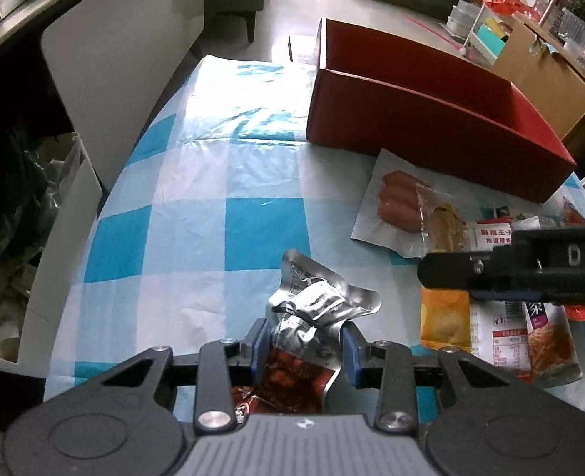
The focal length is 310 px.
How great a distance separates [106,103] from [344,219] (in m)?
0.35

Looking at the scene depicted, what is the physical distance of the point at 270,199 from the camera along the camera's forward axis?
0.725 ft

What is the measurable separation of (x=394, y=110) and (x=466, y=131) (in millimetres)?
68

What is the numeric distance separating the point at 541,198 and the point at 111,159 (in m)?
0.55

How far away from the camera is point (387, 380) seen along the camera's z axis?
2.92 inches

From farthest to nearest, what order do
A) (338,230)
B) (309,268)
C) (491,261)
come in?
(338,230) > (309,268) > (491,261)

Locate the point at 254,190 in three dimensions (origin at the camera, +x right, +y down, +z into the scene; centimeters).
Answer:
(-2.8, -3.5, 22.3)

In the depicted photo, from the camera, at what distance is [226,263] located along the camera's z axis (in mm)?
191

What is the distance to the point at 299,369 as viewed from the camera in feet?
0.42

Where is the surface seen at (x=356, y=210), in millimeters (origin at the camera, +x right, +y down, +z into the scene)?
(47, -21, 227)

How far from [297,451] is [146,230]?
0.19m

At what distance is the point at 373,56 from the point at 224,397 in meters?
0.40

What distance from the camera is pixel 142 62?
40.2 cm

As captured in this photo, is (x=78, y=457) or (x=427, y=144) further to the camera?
(x=427, y=144)

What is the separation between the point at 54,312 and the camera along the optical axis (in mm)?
245

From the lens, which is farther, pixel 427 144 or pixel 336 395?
pixel 427 144

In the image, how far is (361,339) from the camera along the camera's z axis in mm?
115

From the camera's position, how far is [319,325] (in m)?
0.14

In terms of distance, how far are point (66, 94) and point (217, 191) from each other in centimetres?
22.5

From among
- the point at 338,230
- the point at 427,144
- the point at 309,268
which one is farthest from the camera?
the point at 427,144

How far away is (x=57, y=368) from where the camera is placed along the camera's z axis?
15.2cm

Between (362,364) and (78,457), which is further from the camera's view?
(362,364)

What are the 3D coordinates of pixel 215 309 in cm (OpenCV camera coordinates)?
(-4.6, 4.1, 17.5)
